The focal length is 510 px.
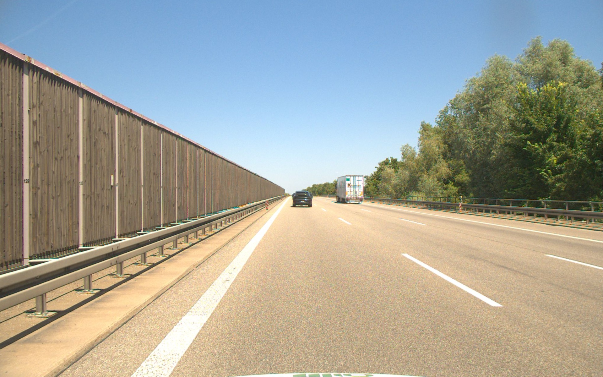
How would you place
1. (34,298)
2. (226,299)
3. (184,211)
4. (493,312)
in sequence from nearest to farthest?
1. (34,298)
2. (493,312)
3. (226,299)
4. (184,211)

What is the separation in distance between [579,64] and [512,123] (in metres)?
7.33

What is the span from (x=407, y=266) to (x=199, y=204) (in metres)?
12.7

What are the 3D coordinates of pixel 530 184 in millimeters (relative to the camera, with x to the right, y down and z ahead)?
(16123, -44, 36441)

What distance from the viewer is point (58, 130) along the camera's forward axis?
8763 mm

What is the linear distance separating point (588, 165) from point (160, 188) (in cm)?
2946

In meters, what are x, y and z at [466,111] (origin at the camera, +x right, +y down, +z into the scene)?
(15.53, -6.90, 49.28)

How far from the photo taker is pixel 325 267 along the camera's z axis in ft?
34.3

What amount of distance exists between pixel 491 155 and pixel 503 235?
2578cm

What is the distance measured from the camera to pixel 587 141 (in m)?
29.9

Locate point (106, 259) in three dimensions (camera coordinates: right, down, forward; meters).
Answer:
(-2.72, 0.96, 6.90)

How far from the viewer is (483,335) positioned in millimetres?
5581

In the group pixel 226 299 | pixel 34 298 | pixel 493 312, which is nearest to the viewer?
pixel 34 298

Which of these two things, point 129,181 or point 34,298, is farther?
point 129,181

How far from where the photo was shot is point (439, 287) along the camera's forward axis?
8396 mm

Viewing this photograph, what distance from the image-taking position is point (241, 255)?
40.3 ft

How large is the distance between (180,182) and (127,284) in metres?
10.4

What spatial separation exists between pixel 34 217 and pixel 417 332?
601cm

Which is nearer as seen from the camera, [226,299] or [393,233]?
[226,299]

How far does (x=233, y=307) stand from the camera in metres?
6.78

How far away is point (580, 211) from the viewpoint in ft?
94.8

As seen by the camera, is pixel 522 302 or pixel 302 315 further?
pixel 522 302

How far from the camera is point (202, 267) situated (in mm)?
10210
